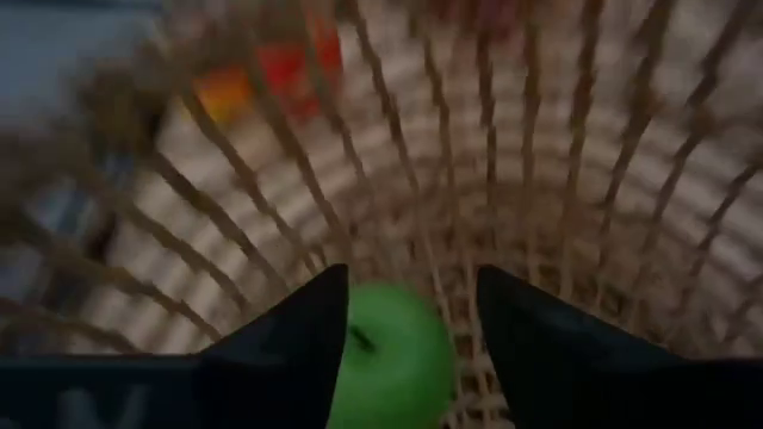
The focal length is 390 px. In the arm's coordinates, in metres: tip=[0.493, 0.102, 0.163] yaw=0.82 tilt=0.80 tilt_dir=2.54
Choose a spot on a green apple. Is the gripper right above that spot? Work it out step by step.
Green apple: pixel (394, 365)
Spot straight below the gripper: (433, 333)
Gap right in the image ~ -0.019 m
Gap up in the image ~ -0.016 m
Image right, in the arm's axes = (cos(yaw), sin(yaw)) = (cos(0.82), sin(0.82)) = (0.682, 0.731)
Image up, in the arm's axes = (-sin(yaw), cos(yaw)) = (-0.731, 0.682)
Move = gap right * image right + gap up * image up = -0.019 * (0.682, 0.731) + (-0.016) * (-0.731, 0.682) = (-0.001, -0.025) m
Target = tip + move = (0.493, 0.102) + (-0.001, -0.025) = (0.492, 0.077) m
Distance to move = sqrt((-0.001)**2 + (-0.025)**2) = 0.025 m
Lined up (within 0.02 m)? 0.025 >= 0.02, so no
